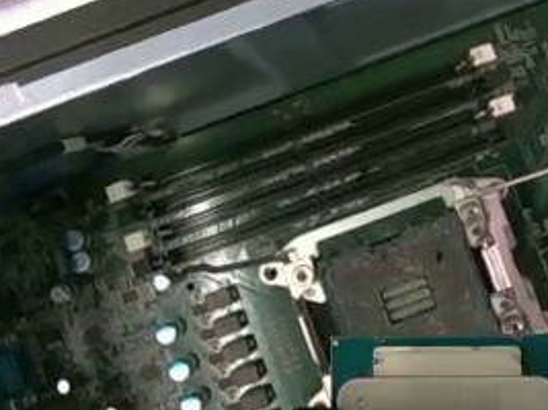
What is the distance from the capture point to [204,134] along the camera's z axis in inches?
13.02

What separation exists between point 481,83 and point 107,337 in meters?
0.177

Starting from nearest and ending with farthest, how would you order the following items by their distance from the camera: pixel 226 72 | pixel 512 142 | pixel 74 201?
1. pixel 226 72
2. pixel 512 142
3. pixel 74 201

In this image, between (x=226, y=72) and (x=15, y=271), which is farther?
(x=15, y=271)

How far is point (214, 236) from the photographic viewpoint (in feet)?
1.076

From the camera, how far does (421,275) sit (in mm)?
314

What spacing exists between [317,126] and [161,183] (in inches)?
2.57

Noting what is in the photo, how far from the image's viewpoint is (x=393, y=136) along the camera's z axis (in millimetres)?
316

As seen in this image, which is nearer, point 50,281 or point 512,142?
point 512,142

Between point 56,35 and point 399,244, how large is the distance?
0.171 m

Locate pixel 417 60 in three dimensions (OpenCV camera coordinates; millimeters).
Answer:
(56, -57, 314)

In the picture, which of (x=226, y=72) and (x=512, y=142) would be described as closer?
(x=226, y=72)

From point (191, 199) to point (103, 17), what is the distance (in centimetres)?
15.4

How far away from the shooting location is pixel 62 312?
34.3cm

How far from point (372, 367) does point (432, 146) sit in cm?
16.9

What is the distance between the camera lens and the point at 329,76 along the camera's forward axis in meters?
0.317

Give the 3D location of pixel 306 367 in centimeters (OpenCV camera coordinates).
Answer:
(1.4, 6.3, 32.5)

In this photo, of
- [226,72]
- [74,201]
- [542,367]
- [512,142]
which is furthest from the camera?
[74,201]

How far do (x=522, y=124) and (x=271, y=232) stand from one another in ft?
0.352

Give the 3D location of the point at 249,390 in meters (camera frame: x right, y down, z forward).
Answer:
(-0.008, 0.071, 0.328)

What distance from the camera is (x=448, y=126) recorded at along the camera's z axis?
311 mm

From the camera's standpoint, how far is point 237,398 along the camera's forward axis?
33.0 cm

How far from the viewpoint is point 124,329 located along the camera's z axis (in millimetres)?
338
